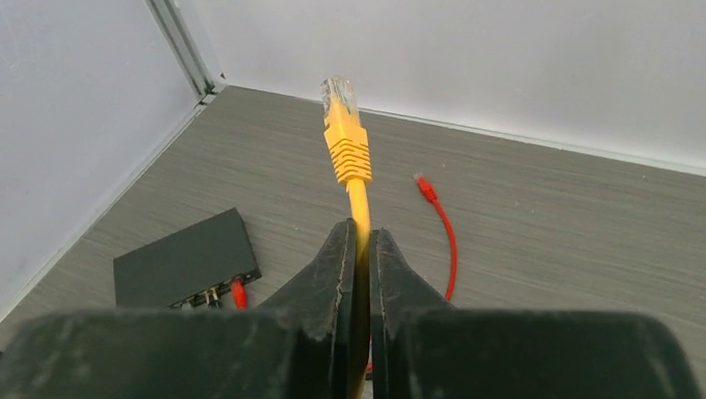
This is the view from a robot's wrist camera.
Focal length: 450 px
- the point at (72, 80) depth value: 63.3 centimetres
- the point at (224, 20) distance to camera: 70.2 centimetres
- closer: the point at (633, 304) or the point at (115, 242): the point at (633, 304)
